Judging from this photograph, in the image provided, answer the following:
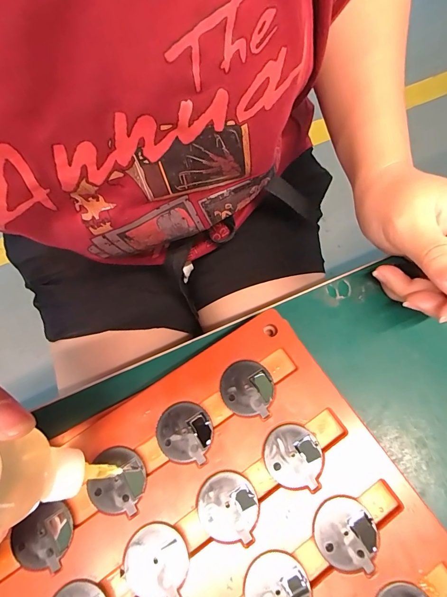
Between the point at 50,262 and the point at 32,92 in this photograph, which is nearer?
the point at 32,92

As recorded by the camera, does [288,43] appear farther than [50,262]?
No

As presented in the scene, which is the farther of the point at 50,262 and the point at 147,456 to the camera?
the point at 50,262

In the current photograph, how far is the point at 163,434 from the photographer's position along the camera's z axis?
6.84 inches

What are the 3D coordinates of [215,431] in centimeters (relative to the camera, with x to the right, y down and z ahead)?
(-0.4, 6.9, 17.4)

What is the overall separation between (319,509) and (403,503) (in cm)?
4.1

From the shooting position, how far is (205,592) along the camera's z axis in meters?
0.149

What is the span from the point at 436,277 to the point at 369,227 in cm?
5.4

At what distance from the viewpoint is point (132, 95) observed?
166 mm

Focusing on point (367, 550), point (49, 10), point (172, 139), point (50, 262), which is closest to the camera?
point (49, 10)

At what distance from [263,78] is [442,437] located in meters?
0.220

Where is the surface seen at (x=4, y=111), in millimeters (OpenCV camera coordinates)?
(-101, -87, 156)

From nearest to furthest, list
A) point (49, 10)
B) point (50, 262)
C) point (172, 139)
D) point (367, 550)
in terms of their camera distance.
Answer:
point (49, 10) → point (367, 550) → point (172, 139) → point (50, 262)

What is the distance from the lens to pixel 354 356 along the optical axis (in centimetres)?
20.7

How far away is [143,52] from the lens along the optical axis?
15.2 cm

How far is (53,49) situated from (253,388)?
183mm

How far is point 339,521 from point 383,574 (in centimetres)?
2.7

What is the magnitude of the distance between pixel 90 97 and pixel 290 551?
235 millimetres

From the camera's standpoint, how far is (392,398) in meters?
0.201

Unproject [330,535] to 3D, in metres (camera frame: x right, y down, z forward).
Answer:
(0.050, 0.111, 0.157)

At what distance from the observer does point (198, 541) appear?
157mm

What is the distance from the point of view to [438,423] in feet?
0.644

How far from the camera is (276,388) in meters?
0.182
